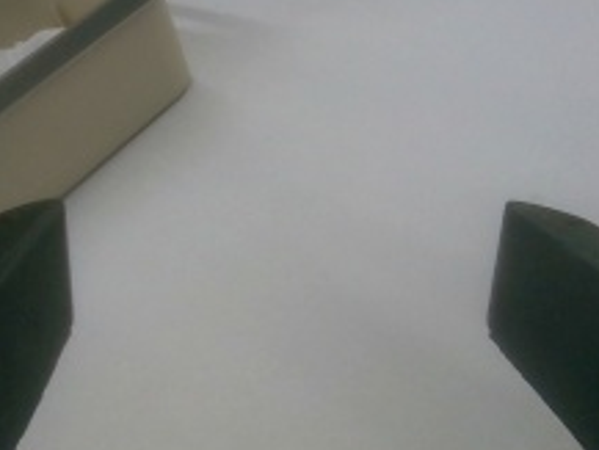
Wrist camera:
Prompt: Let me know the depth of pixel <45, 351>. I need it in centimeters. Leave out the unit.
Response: 8.1

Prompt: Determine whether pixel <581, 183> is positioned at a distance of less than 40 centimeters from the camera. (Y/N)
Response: Y.

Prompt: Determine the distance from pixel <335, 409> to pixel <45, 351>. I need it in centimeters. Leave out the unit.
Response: 16.9

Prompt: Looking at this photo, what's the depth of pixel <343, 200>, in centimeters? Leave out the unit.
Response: 30.5

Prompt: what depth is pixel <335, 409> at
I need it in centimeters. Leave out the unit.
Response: 23.4

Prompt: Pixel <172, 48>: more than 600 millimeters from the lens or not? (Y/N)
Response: N.

